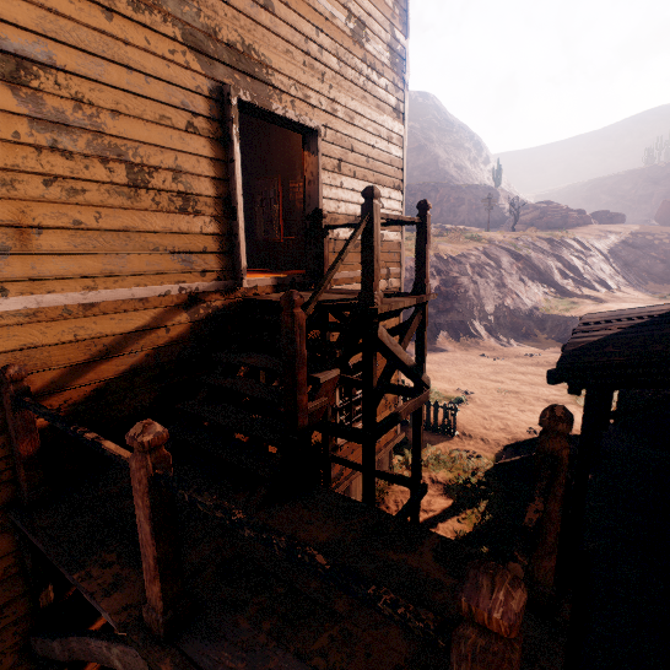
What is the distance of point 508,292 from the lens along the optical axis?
2638 centimetres

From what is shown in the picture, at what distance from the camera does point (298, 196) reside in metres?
10.1

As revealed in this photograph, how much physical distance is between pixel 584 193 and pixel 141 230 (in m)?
91.6

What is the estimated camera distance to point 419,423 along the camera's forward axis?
556 centimetres

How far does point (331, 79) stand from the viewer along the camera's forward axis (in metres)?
6.20

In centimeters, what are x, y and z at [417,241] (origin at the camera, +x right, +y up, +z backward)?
(106, 121, -505)

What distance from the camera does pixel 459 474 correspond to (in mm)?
9344

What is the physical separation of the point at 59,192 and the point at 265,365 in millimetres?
2349

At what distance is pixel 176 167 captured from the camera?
420 centimetres

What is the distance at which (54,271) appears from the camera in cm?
339

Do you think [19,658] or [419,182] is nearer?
[19,658]

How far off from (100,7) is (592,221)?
52.0 metres

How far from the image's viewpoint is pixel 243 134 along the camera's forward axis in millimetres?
10876

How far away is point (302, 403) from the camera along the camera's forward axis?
3247 millimetres

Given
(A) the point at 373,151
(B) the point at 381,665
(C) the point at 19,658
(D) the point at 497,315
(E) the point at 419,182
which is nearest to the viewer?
(B) the point at 381,665

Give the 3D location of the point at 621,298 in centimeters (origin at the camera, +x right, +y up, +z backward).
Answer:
(1944, 247, -2680)

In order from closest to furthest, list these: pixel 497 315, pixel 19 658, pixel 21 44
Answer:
pixel 21 44, pixel 19 658, pixel 497 315

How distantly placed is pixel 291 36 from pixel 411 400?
520cm

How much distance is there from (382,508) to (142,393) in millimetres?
6114

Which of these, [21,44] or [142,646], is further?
[21,44]

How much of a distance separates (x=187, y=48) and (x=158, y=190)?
5.14ft

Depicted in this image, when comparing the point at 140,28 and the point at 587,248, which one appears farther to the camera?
the point at 587,248

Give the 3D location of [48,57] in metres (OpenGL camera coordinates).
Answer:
(-2.34, 2.27, -3.20)
